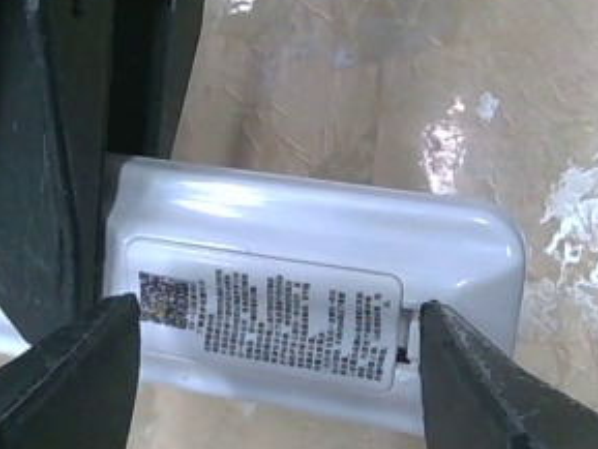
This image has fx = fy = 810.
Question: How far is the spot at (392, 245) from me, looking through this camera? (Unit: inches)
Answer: 5.8 inches

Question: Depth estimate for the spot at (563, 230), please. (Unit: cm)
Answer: 24.2 centimetres

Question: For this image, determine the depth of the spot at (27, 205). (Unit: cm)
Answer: 15.5 centimetres

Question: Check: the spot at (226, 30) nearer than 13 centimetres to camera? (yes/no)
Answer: No

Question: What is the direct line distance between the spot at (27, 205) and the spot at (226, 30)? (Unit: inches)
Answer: 6.2 inches

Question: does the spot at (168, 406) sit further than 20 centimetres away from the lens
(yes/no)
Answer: Yes

